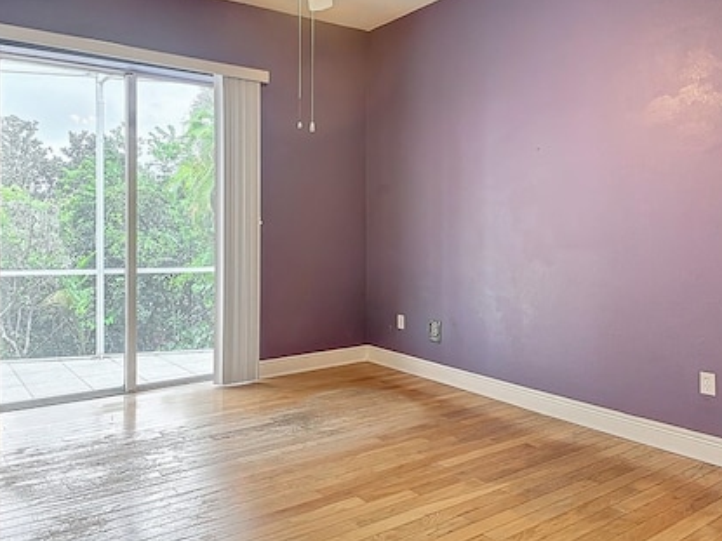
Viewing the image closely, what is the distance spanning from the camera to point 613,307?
359 centimetres

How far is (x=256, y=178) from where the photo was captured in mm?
4490

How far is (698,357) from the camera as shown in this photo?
3266 millimetres

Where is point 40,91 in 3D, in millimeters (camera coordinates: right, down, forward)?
(-2045, -1142, 3694)

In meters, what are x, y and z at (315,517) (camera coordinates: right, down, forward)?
(-0.19, 0.96, 2.53)

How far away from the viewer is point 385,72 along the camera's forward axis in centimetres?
492

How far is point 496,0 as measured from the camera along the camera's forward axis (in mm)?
4018

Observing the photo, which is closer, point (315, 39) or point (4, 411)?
point (4, 411)

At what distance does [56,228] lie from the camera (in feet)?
12.6

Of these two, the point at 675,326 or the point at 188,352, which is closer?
the point at 675,326

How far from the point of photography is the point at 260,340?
183 inches

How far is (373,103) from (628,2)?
7.04ft

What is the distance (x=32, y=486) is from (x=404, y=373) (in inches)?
111

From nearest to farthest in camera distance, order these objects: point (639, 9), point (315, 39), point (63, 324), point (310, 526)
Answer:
point (310, 526) → point (639, 9) → point (63, 324) → point (315, 39)

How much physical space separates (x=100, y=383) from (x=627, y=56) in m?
3.78

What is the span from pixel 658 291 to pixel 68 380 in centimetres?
360

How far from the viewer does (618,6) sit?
341cm

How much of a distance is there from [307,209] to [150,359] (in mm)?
1623

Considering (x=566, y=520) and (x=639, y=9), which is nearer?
(x=566, y=520)

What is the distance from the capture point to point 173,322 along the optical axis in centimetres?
439

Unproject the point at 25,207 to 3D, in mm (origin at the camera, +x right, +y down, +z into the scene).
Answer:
(-2114, -391, 3694)

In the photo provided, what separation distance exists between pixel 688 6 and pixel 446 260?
2144 millimetres

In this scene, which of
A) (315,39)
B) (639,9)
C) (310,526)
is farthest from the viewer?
(315,39)
